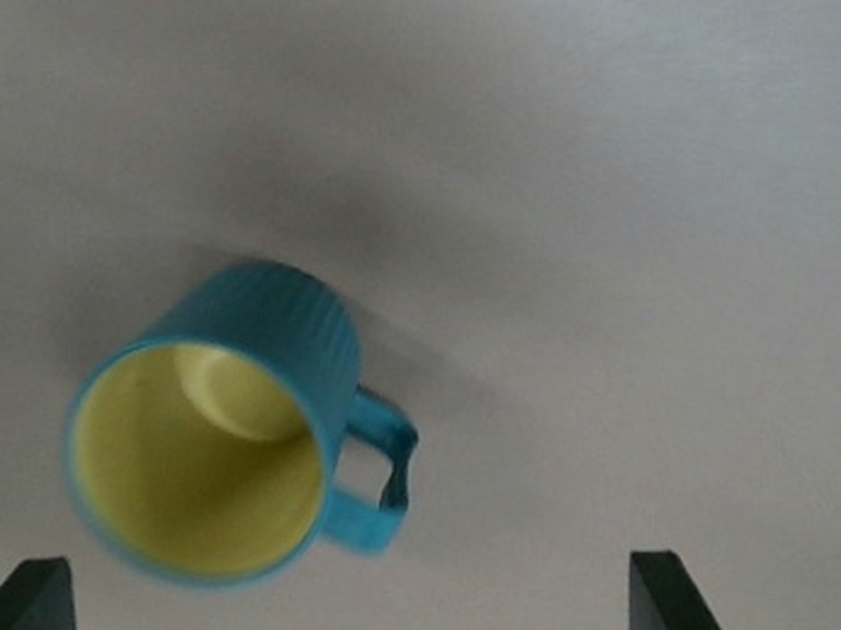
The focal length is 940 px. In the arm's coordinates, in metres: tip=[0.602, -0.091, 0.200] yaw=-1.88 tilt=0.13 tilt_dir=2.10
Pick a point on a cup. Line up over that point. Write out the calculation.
Cup: pixel (224, 424)
Where the gripper would land: (425, 277)
Error right in the picture ≈ -0.078 m
Error up in the picture ≈ -0.058 m
Picture right, in the arm's axes = (cos(yaw), sin(yaw)) = (cos(-1.88), sin(-1.88)) = (-0.304, -0.953)
Picture up, in the arm's axes = (-sin(yaw), cos(yaw)) = (0.953, -0.304)
Move = error right · picture right + error up · picture up = -0.078 · (-0.304, -0.953) + (-0.058) · (0.953, -0.304) = (-0.032, 0.092) m
Target = tip + move = (0.602, -0.091) + (-0.032, 0.092) = (0.570, 0.001) m
Distance to move = √((-0.032)² + 0.092²) = 0.097 m
Lined up before moving (within 0.02 m)? 0.097 ≥ 0.02, so no
